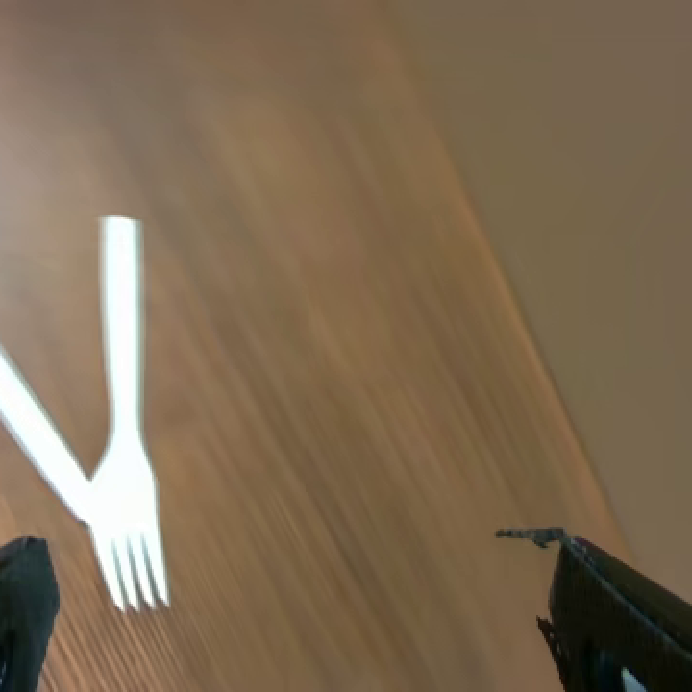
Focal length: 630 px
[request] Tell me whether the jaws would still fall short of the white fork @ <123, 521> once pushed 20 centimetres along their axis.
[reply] No.
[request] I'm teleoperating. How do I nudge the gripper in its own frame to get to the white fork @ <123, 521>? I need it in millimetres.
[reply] left by 74; down by 103; forward by 125
